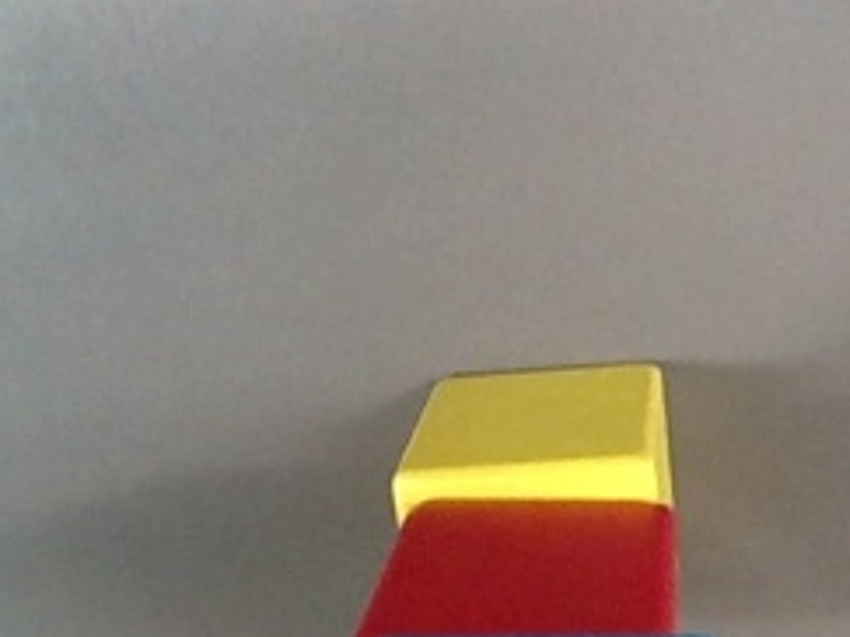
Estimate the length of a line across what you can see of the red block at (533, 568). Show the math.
Real span ≈ 4.9 cm
Opposite edges: (383, 576), (676, 562)
Span in the image = √((676 − 383)² + (576 − 562)²) = 293 px
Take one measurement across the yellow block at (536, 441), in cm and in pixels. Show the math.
Real span ≈ 5.1 cm
Opposite edges: (404, 450), (665, 433)
Span in the image = √((665 − 404)² + (450 − 433)²) = 262 px
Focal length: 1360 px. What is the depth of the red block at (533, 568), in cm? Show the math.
Depth = focal length × real span / span in the image = 1360 × 4.9 / 293 = 22.7 cm
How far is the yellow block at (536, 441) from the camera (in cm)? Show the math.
Depth = focal length × real span / span in the image = 1360 × 5.1 / 262 = 26.5 cm
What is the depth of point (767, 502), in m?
0.302
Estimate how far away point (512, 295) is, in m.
0.286
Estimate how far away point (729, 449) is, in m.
0.297
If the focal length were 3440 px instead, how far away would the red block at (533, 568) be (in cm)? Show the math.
Depth = focal length × real span / span in the image = 3440 × 4.9 / 293 = 57.5 cm
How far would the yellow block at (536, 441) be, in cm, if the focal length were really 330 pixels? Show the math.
Depth = focal length × real span / span in the image = 330 × 5.1 / 262 = 6.4 cm
